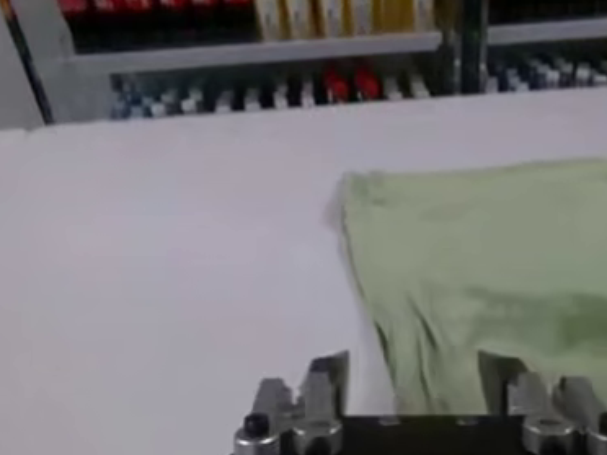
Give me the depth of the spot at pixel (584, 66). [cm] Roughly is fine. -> 143 centimeters
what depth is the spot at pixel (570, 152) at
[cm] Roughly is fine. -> 49 centimeters
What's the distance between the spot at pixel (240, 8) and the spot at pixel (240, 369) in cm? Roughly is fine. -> 114 centimeters
